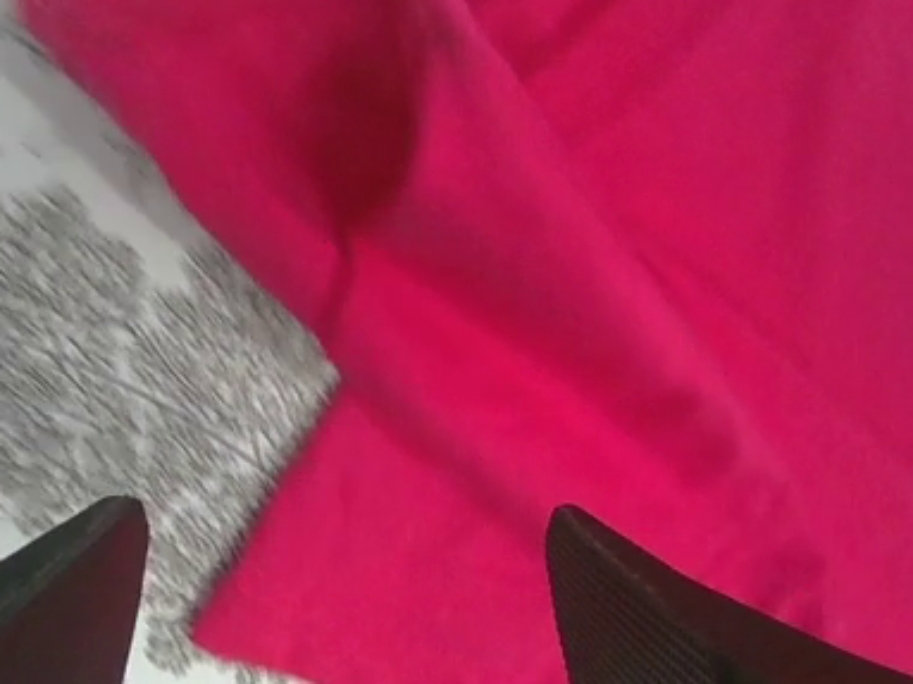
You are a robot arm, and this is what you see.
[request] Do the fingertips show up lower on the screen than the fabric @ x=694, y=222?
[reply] Yes
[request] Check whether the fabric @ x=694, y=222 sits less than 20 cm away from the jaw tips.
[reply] Yes
